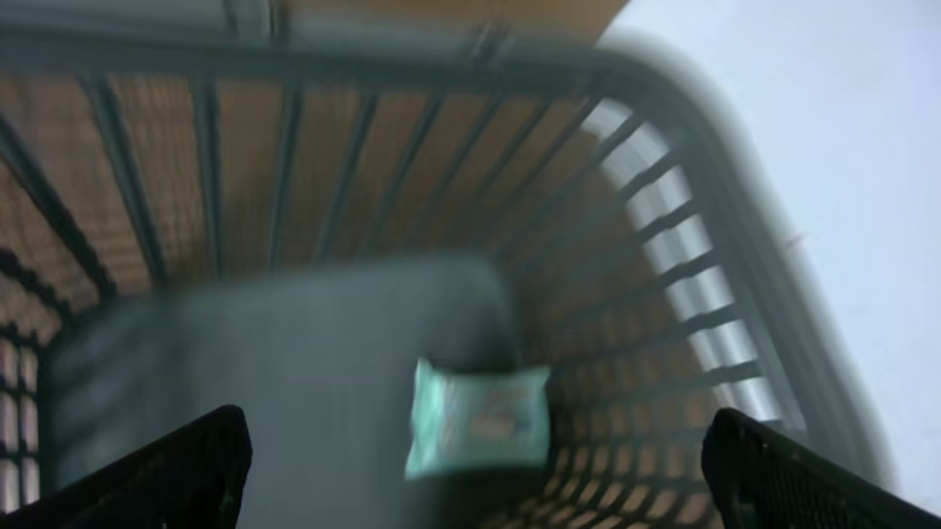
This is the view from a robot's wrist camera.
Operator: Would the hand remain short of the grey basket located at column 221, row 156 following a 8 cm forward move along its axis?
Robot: Yes.
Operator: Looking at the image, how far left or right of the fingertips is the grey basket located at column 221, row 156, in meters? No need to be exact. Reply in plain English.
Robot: With respect to the gripper tips, the lateral displacement of the grey basket located at column 221, row 156 is 0.13 m left.
